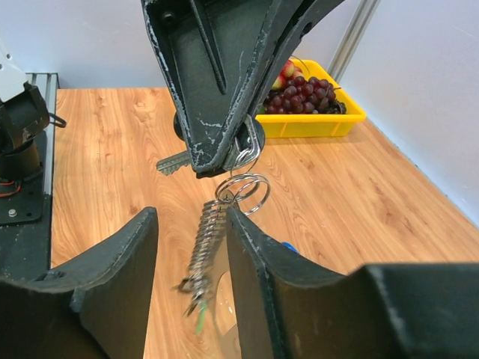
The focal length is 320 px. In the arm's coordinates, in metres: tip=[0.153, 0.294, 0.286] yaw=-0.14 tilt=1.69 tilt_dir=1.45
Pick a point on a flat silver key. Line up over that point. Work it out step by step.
Flat silver key: pixel (171, 161)
Going straight down, the gripper lands: below the image
Gap right in the image ≈ -0.007 m
Gap up in the image ≈ 0.022 m
Image right, in the arm's axes = (cos(yaw), sin(yaw)) = (cos(-0.14), sin(-0.14)) = (0.990, -0.140)
Image up, in the arm's axes = (-sin(yaw), cos(yaw)) = (0.140, 0.990)
Move = gap right · image right + gap up · image up = -0.007 · (0.990, -0.140) + 0.022 · (0.140, 0.990) = (-0.004, 0.023) m
New position = tip + move = (0.153, 0.294) + (-0.004, 0.023) = (0.149, 0.317) m
Distance to move = √((-0.004)² + 0.023²) = 0.023 m
Lined up to begin with (within 0.02 m)? 0.023 ≥ 0.02, so no
